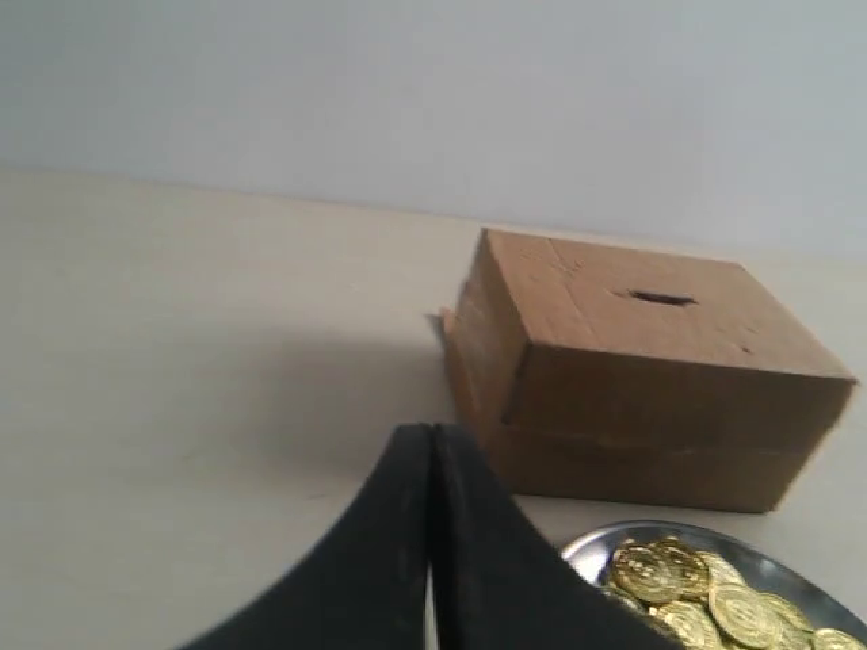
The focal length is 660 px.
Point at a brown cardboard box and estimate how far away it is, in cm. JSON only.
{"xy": [618, 373], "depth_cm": 34.7}
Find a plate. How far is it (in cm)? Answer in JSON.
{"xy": [588, 554], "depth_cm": 34.5}
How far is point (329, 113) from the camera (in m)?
0.643
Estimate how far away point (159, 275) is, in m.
0.512
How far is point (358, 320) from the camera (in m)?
0.514
